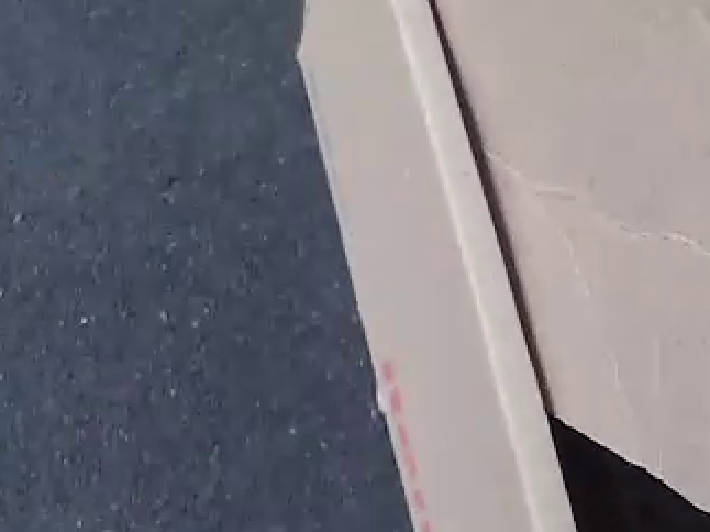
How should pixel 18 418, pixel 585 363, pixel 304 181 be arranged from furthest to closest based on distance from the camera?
pixel 304 181, pixel 18 418, pixel 585 363

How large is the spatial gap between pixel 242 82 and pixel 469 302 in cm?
10.8

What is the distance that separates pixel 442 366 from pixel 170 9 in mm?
116

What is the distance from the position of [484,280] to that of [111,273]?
0.104 m

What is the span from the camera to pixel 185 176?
0.844 feet

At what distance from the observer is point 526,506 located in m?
0.165

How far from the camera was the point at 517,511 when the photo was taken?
0.559 ft

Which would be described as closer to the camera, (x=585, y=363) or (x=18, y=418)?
(x=585, y=363)

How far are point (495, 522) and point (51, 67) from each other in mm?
145

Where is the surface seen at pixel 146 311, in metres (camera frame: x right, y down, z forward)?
(-0.043, 0.009, 0.249)

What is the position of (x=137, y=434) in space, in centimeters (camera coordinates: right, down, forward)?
(-4.4, 3.4, 24.2)

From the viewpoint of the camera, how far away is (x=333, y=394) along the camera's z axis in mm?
249

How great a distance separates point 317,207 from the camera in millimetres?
260

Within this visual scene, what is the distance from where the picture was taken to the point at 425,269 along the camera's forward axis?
0.646 feet

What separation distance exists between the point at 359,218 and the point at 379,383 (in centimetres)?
3.5

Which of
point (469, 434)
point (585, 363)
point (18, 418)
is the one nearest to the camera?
point (585, 363)

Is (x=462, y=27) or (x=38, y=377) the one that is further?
(x=38, y=377)

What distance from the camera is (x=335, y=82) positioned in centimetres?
23.4

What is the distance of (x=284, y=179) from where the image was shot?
10.24 inches

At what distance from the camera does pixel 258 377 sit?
0.248 meters

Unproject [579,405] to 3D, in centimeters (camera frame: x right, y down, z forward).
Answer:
(3.1, 1.9, 16.6)

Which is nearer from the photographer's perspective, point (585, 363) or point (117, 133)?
point (585, 363)
